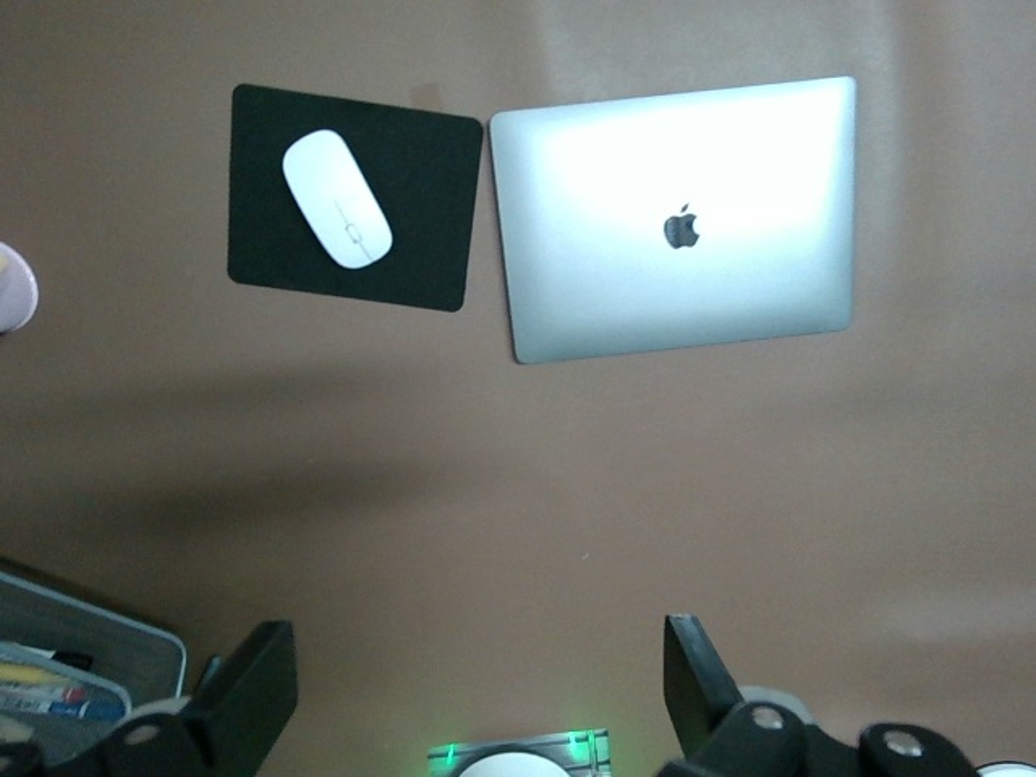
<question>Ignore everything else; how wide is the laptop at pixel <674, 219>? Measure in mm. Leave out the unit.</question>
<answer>209</answer>
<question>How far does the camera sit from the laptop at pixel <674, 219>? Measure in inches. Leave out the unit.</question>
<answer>21.0</answer>
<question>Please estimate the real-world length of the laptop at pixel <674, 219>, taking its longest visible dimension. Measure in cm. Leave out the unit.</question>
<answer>30.0</answer>
